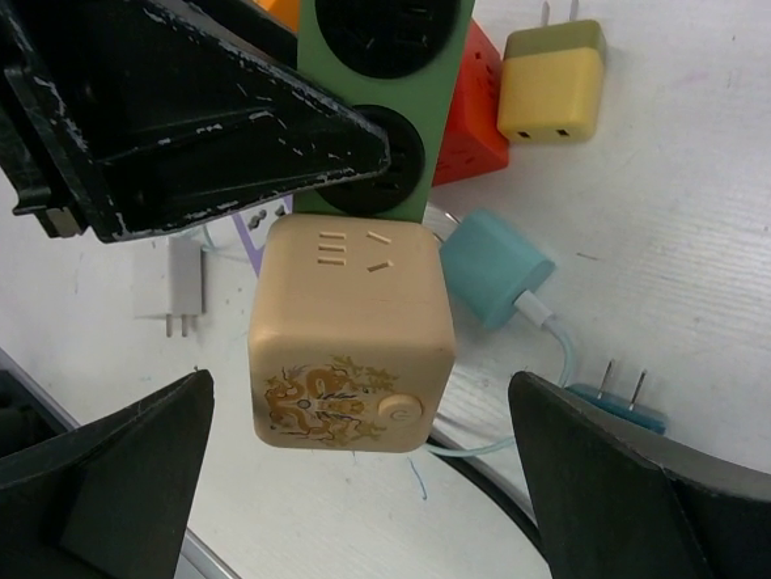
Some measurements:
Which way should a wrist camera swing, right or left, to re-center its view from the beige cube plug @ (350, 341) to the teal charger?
right
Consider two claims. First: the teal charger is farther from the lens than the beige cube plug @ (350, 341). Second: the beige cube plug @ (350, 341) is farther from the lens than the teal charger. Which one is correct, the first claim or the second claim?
the first claim
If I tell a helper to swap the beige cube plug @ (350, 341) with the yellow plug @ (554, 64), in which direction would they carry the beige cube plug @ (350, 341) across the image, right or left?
right
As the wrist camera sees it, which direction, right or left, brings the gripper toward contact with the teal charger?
right
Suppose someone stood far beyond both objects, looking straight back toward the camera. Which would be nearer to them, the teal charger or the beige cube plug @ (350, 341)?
the teal charger
